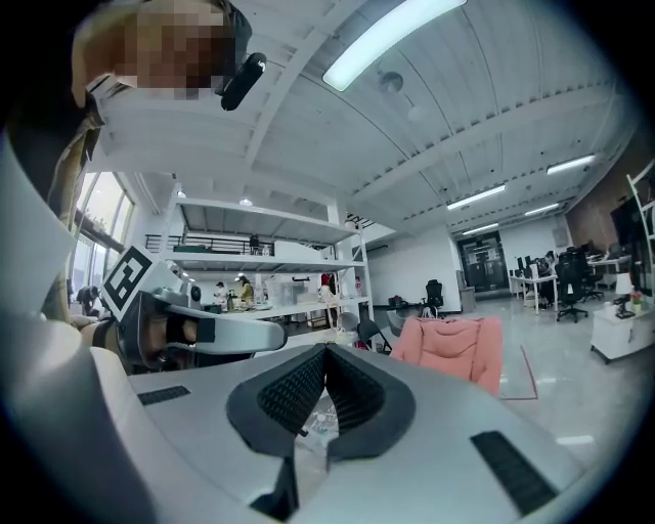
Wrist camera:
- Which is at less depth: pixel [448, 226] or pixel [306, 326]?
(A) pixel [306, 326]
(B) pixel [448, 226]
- A
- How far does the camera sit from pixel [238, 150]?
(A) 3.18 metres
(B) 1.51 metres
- B
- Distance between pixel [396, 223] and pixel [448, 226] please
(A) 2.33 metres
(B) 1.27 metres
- A
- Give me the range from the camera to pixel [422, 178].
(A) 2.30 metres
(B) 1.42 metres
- A
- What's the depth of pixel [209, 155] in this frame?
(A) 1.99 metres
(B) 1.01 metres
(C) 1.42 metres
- C
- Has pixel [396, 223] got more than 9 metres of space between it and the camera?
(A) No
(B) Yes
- A
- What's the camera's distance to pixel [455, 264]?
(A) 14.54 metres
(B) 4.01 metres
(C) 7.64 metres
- B
